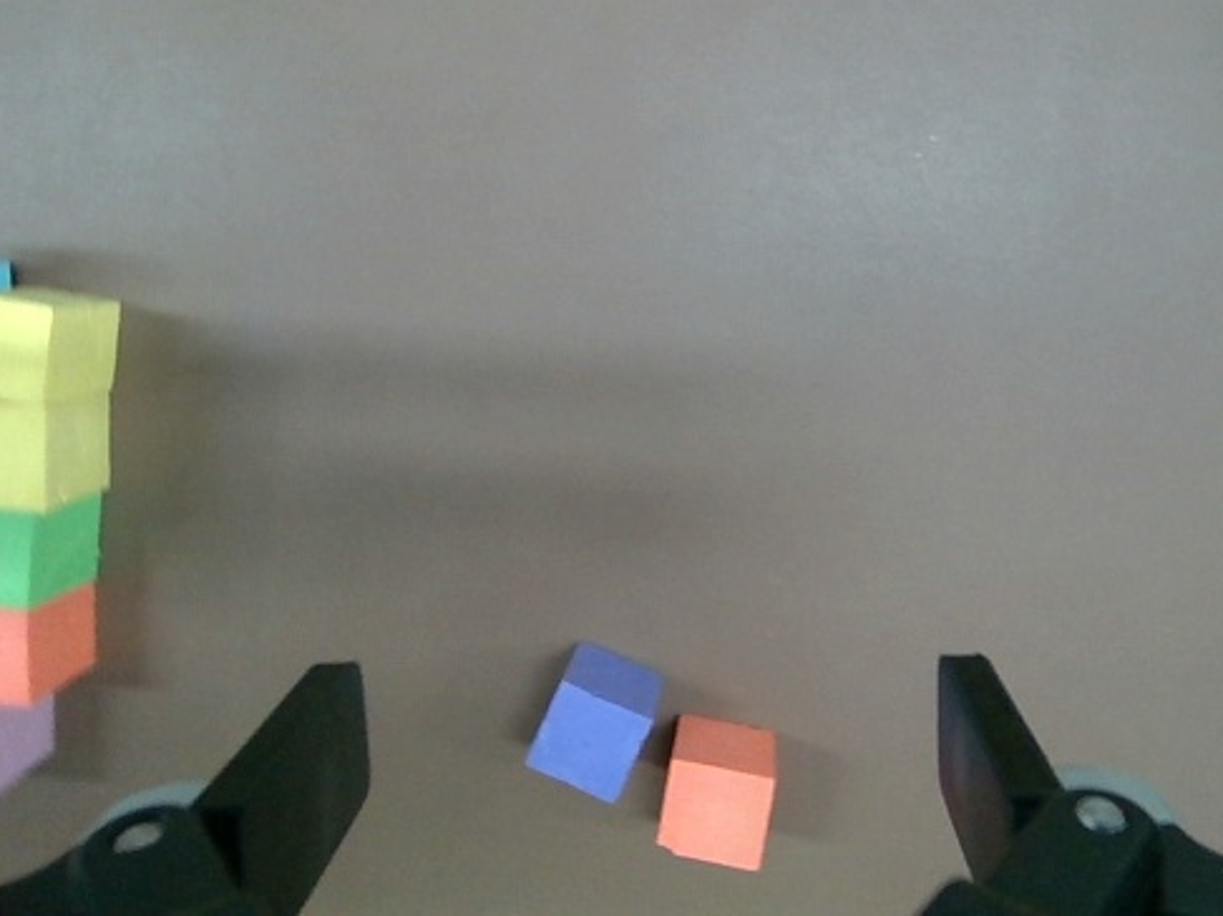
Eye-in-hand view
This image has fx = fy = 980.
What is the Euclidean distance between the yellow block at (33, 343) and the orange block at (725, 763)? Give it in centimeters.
47.2 cm
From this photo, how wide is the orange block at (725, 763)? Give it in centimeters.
6.1 cm
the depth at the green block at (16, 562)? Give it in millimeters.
568 mm
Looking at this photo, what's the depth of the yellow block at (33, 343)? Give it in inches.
21.8 in
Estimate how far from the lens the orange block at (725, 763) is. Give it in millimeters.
582 mm
